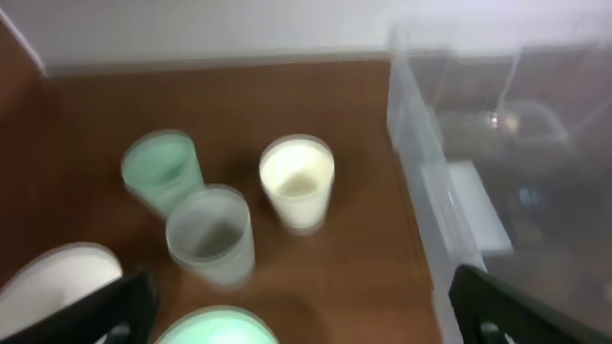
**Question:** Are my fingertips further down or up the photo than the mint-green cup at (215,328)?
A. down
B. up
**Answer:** B

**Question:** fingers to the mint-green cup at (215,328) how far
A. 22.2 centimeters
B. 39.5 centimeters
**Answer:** A

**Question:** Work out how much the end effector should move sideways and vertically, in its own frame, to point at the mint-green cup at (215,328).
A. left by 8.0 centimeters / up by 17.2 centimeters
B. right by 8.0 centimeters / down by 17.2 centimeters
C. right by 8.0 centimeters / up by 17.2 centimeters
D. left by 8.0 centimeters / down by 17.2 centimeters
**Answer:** D

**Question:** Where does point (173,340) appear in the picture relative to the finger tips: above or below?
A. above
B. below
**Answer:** B

